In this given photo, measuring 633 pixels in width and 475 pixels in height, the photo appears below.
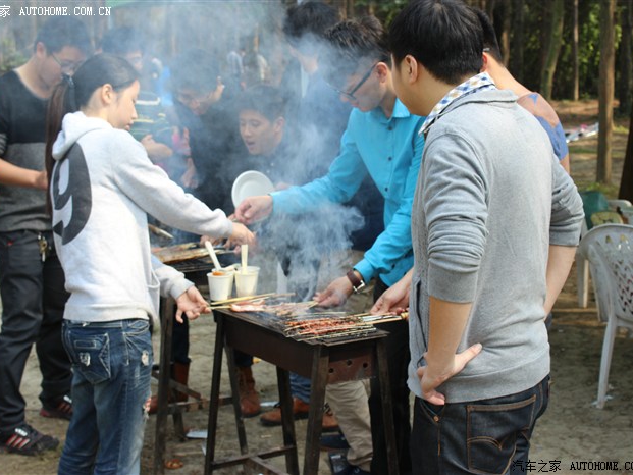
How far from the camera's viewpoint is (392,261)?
3.24 meters

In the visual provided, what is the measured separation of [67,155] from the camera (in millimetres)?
2998

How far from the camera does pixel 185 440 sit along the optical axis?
4573 mm

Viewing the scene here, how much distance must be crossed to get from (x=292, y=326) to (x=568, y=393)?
2.73 metres

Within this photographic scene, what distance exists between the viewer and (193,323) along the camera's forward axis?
6.83 meters

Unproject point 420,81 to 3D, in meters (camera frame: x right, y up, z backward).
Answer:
(0.29, 0.43, -2.08)

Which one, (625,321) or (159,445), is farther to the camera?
(625,321)

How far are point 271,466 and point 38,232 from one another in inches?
81.8

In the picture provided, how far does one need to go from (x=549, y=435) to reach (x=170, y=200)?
2697mm

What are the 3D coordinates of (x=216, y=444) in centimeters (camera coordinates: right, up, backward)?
(-60, -124, -451)

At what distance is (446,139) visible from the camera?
1883 millimetres

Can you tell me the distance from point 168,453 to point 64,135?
6.98 feet

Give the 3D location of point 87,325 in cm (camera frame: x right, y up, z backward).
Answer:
(-90, -34, -295)

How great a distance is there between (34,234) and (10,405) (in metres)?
1.00

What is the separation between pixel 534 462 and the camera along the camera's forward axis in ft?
13.3

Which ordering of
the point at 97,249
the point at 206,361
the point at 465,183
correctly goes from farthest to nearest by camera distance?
1. the point at 206,361
2. the point at 97,249
3. the point at 465,183

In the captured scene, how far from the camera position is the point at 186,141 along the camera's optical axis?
6177 mm

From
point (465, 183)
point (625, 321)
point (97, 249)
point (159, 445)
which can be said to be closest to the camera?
point (465, 183)

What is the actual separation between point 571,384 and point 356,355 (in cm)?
271

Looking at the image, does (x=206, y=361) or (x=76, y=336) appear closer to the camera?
(x=76, y=336)

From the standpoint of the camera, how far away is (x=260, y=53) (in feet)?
45.2

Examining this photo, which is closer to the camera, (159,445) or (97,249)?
(97,249)

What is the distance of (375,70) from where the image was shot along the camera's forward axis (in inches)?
130
